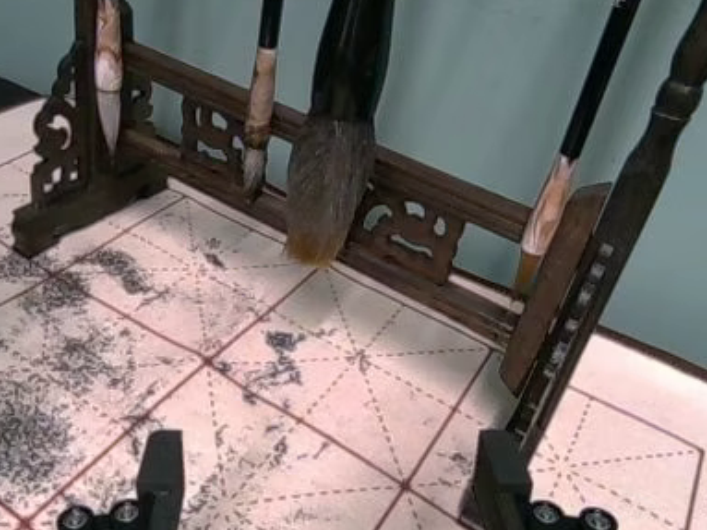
**Of the surface at x=545, y=207 and the surface at x=593, y=468, which has the smaller depth?**
The surface at x=545, y=207

**Give me the depth of the surface at x=565, y=455. [centimeters]**
31 centimeters

**From where the camera stands, is the surface at x=32, y=493 or the surface at x=427, y=274 closer?**
The surface at x=32, y=493

**From the surface at x=32, y=493, how far is the surface at x=239, y=67 (centimeters)?**
26 centimeters

**How far is the surface at x=545, y=207 located from the surface at x=427, y=274 (centimeters)?**
7 centimeters

**The surface at x=239, y=67 — depth (centimeters)?**
42 centimeters

